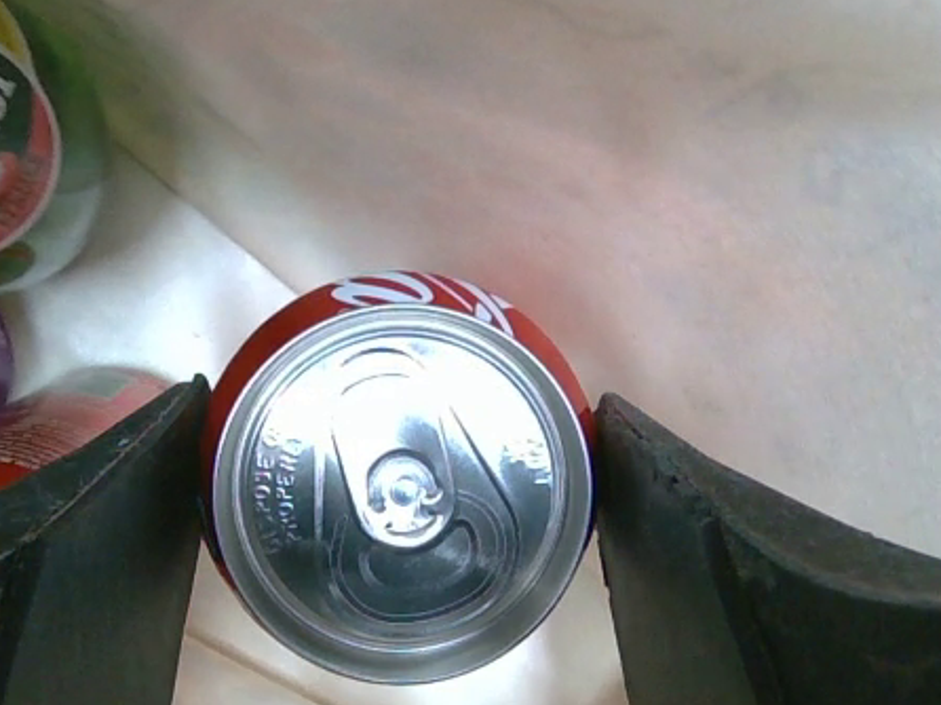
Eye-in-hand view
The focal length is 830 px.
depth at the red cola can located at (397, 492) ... 11.8 cm
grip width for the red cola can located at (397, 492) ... 5.5 cm
